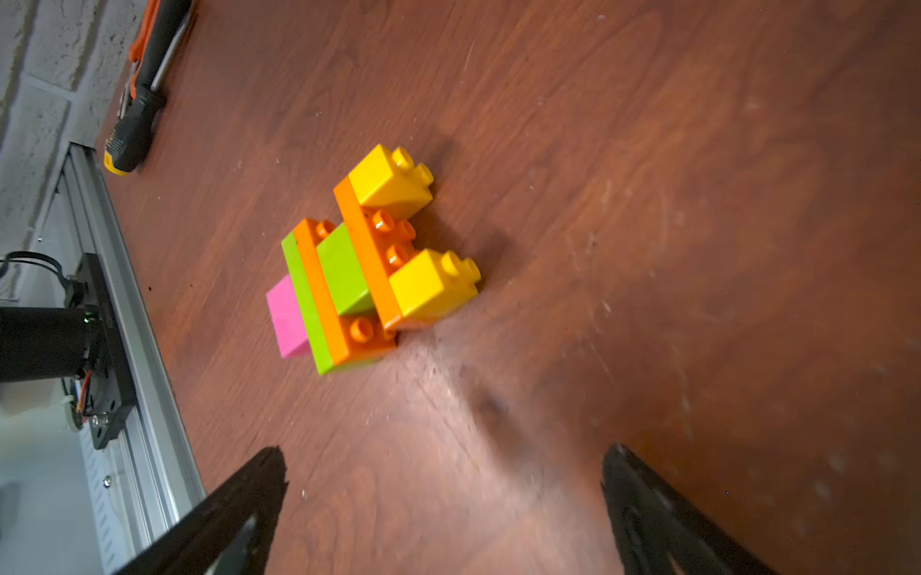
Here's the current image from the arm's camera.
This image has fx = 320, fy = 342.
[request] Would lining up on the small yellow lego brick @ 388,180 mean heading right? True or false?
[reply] false
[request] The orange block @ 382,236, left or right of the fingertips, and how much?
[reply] 2.7 cm left, more or less.
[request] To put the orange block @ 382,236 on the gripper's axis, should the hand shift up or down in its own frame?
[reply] Move the gripper up.
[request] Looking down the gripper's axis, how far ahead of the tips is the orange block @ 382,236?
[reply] 6.5 cm or so.
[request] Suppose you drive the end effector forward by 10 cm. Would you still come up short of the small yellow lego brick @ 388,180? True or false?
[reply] false
